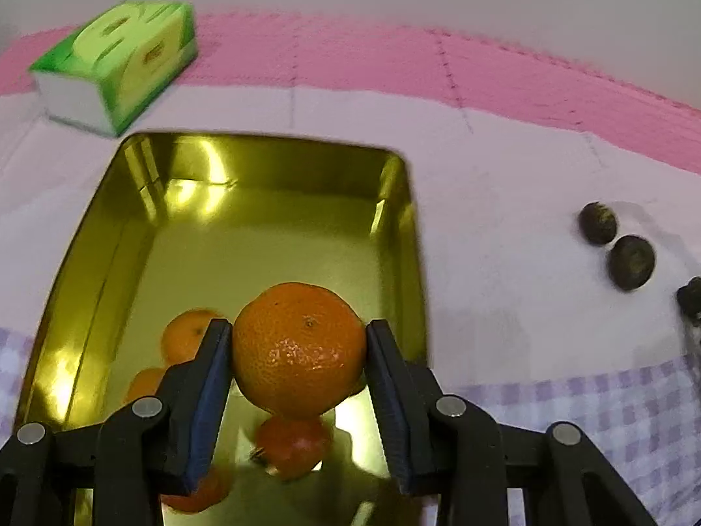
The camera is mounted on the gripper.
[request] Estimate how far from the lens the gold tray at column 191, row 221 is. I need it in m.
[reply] 0.250m.
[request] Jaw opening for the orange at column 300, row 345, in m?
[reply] 0.036m.
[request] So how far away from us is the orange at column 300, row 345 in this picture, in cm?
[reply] 10.0cm.
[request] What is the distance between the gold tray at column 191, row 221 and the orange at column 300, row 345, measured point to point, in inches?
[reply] 6.7in.
